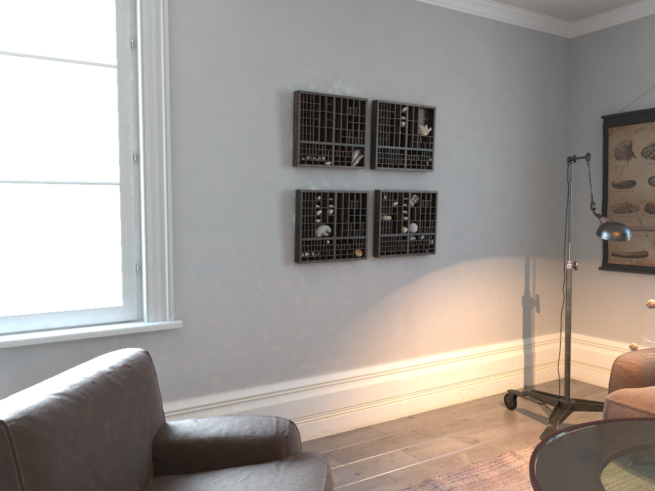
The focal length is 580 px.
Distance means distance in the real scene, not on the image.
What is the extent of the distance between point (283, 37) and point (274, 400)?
201 centimetres

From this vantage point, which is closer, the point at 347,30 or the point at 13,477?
the point at 13,477

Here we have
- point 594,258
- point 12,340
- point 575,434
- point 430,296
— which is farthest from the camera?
point 594,258

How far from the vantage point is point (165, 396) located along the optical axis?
2920 millimetres

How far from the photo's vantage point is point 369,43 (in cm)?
348

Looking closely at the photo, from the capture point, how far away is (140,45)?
276 centimetres

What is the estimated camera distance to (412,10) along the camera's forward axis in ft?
12.0

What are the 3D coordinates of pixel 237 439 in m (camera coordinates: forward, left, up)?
(2.04, 0.32, -0.69)

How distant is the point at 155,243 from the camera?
284 cm

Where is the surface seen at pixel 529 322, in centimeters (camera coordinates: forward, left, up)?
(437, -153, -58)

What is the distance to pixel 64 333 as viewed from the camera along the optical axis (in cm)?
260

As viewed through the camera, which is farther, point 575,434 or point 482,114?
point 482,114

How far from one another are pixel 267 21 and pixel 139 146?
990 millimetres

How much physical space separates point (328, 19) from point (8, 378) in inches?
97.7

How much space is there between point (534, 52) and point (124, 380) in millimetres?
3715

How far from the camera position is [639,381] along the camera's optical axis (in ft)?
9.67

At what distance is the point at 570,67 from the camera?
4479 mm

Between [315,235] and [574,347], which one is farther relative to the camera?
[574,347]

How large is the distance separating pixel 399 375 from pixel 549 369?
148cm

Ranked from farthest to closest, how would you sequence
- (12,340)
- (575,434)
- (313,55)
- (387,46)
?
(387,46), (313,55), (12,340), (575,434)

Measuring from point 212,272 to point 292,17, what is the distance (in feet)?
4.85

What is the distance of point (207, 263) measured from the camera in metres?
3.00

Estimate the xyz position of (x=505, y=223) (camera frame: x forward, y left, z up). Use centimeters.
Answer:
(418, -129, 16)
